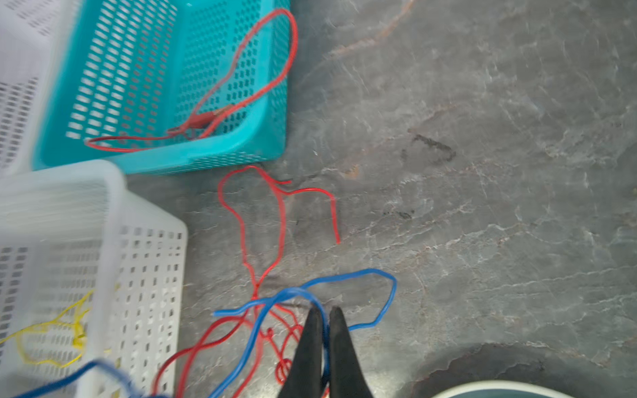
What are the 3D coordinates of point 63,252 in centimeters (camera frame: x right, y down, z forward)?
(-36.2, 7.1, 33.5)

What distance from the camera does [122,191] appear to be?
17.7cm

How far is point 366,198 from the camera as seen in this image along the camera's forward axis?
22.7 cm

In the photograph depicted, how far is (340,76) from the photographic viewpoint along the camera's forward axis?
26.6cm

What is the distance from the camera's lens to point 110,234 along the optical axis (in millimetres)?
170

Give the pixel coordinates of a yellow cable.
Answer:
[48, 333]

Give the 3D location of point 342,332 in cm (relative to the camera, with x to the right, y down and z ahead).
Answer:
(0.8, 4.2, 7.8)

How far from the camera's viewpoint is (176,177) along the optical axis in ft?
1.018

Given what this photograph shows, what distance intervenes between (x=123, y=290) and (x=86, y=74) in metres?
0.246

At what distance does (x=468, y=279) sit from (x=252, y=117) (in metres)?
0.208

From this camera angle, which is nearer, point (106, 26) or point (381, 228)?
point (381, 228)

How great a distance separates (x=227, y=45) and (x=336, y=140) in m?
0.231

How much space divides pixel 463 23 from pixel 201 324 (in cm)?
41.5

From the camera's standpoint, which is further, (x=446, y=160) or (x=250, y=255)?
(x=250, y=255)

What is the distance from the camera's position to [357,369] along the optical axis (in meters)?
0.065

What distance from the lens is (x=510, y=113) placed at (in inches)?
7.99

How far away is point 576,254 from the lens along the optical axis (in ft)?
0.558
